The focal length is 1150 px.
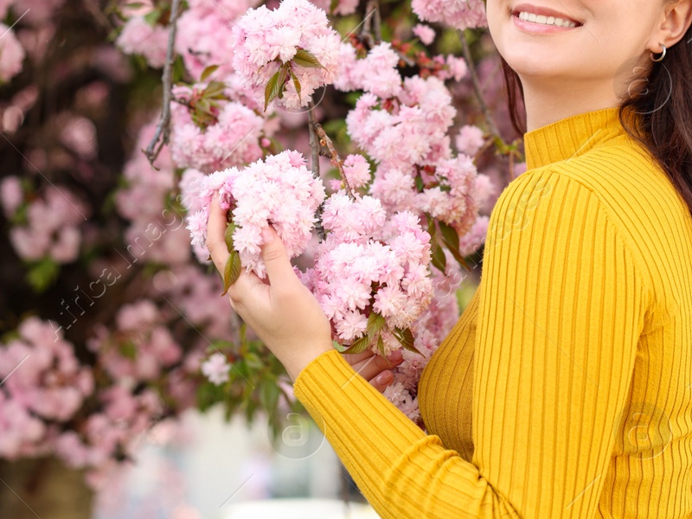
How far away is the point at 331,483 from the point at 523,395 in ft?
62.2

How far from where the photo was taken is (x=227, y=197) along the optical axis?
1.34 metres

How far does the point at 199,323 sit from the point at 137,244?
44 centimetres

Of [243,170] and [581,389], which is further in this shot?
[243,170]

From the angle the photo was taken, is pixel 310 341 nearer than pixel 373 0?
Yes

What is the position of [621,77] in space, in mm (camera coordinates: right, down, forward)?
(363, -241, 1489)

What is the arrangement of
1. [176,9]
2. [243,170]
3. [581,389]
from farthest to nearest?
[176,9]
[243,170]
[581,389]

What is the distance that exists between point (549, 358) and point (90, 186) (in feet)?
9.29

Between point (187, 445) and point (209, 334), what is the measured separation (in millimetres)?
1932

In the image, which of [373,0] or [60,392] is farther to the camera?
[60,392]

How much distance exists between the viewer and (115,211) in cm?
370

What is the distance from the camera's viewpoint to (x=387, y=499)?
1.19m

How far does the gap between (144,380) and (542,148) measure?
2.44 metres

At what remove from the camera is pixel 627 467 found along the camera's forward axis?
1.25 meters

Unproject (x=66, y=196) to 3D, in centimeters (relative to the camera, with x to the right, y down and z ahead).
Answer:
(-85, -19, 361)

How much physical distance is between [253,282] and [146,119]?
2.70 metres

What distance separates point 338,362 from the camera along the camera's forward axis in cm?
126

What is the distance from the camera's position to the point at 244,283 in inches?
51.6

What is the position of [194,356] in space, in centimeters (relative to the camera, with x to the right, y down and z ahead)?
(-45, 29, 350)

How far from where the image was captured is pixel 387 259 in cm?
132

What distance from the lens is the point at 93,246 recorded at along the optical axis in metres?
3.59

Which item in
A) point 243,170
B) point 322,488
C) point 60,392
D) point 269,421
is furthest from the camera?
point 322,488

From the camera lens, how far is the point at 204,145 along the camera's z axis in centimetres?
183
